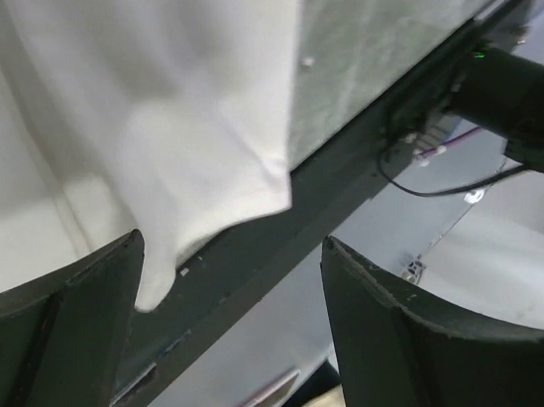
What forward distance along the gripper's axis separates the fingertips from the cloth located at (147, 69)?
about 5.6 cm

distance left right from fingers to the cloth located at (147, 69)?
3.5 cm left

